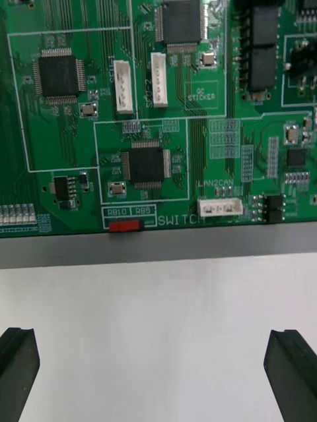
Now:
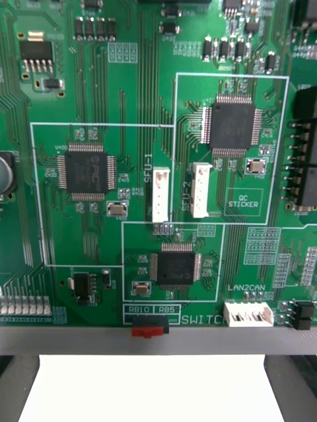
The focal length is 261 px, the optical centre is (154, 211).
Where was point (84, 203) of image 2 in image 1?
[58, 106]
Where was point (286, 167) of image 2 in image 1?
[236, 58]
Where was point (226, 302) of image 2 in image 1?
[199, 199]
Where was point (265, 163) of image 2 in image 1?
[216, 56]
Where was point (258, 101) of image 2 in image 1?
out of view
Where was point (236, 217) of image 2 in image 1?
[197, 111]
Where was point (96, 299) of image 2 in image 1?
[77, 204]
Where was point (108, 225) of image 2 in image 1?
[82, 127]
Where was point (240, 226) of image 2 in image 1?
[201, 119]
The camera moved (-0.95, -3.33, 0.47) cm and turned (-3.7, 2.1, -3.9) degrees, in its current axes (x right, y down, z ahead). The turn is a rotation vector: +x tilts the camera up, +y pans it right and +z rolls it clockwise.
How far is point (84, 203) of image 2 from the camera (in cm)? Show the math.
Match in image 1: (58, 106)
Lens distortion: small
Without the rotation = (58, 106) rotated by (3.7, -2.1, 3.9) degrees = (52, 77)
Disparity in y = 77 − 203 = -126 px
Pixels from centre = 77 − 211 = -134 px
Depth = (focal length × move down − pixels from centre × move ahead) / disparity = (261 × (-3.33) − (-134) × 0.47) / (-126) = (-869.13 − (-62.98)) / (-126) = -806.15 / (-126) = 6.4 cm
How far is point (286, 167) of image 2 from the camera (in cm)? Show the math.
Match in image 1: (236, 58)
Lens distortion: small
Without the rotation = (236, 58) rotated by (3.7, -2.1, 3.9) degrees = (240, 42)
Disparity in y = 42 − 167 = -125 px
Pixels from centre = 42 − 211 = -169 px
Depth = (focal length × move down − pixels from centre × move ahead) / disparity = (261 × (-3.33) − (-169) × 0.47) / (-125) = (-869.13 − (-79.43)) / (-125) = -789.7 / (-125) = 6.3 cm
